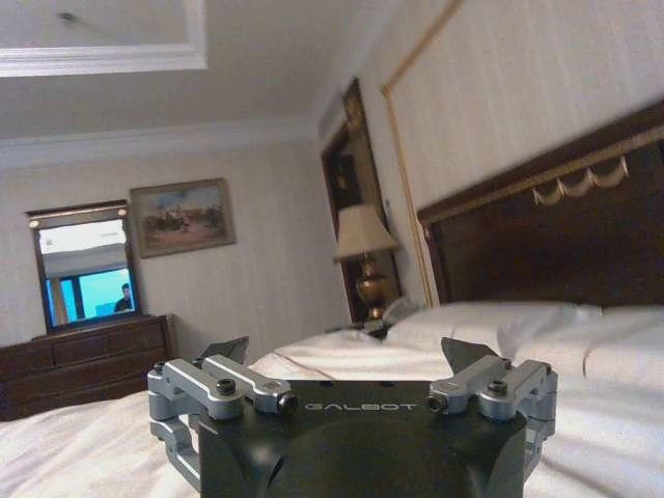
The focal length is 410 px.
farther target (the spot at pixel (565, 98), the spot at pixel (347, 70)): spot at pixel (347, 70)
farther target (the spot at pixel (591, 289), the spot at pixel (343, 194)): spot at pixel (343, 194)
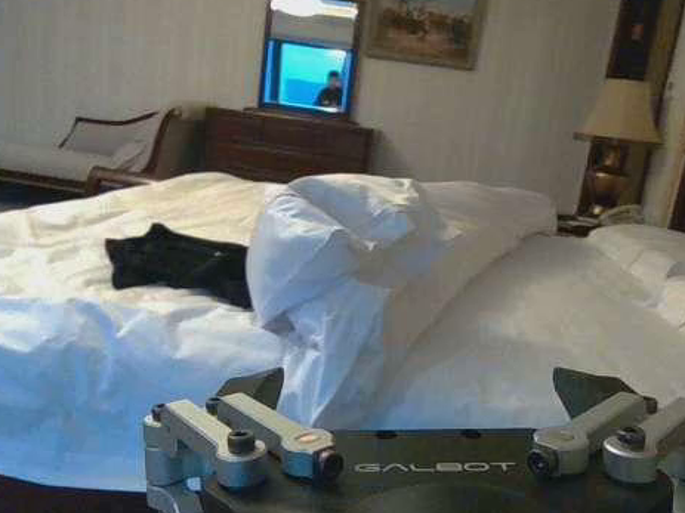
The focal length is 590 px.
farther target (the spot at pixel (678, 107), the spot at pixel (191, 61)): spot at pixel (191, 61)
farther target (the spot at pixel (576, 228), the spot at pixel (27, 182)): spot at pixel (27, 182)
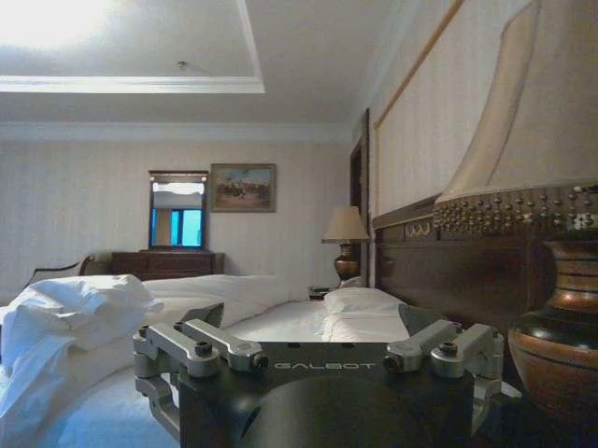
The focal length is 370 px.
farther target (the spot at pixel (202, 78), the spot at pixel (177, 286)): spot at pixel (202, 78)
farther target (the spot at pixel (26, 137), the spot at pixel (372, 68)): spot at pixel (26, 137)
